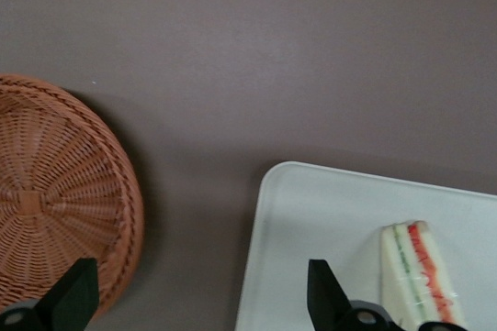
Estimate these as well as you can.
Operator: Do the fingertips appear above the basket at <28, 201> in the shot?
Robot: No.
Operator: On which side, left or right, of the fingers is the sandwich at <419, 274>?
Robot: I'd say right.
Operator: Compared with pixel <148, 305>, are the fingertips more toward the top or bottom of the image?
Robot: The fingertips are nearer the top of the image than pixel <148, 305>.
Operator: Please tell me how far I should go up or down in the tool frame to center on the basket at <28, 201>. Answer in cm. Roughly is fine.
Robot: Shift 5 cm down.
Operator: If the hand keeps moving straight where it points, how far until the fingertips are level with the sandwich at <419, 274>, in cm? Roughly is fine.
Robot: The sandwich at <419, 274>: 18 cm.
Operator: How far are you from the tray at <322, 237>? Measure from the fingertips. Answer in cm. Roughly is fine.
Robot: 27 cm, roughly.
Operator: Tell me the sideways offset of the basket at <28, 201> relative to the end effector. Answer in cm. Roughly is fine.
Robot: Approximately 23 cm to the left.
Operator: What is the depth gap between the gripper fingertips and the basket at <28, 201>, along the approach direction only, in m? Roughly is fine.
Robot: Still 0.25 m.
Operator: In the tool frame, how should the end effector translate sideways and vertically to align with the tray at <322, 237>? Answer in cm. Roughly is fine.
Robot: The gripper should go 12 cm to the right and 9 cm down.
